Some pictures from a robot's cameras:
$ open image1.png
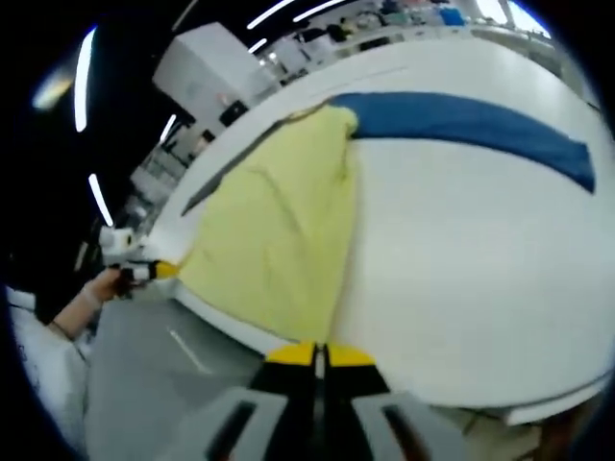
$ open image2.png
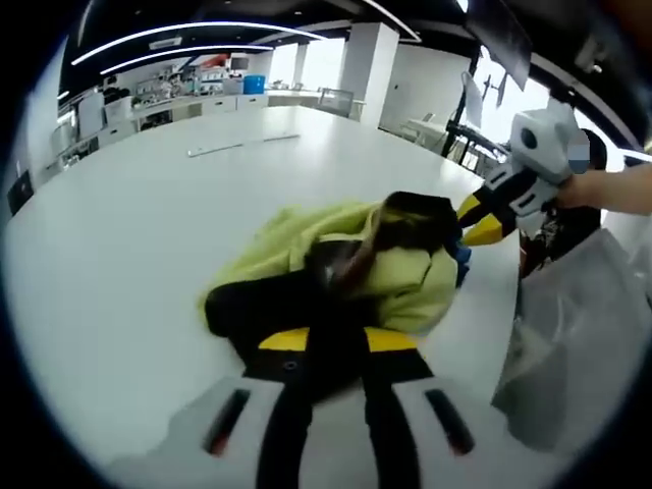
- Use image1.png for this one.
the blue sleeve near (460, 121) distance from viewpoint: 14.1 cm
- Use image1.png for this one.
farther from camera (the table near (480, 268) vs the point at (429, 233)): the point at (429, 233)
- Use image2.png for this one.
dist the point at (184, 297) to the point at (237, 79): 300.4 cm
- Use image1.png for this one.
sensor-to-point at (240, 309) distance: 18.5 cm
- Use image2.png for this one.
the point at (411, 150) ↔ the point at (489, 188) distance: 49.7 cm
